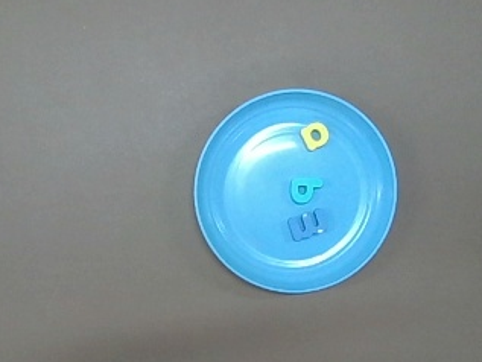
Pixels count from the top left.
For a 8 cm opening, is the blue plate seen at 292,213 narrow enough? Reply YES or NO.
NO.
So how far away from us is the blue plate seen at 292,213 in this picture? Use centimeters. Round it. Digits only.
59
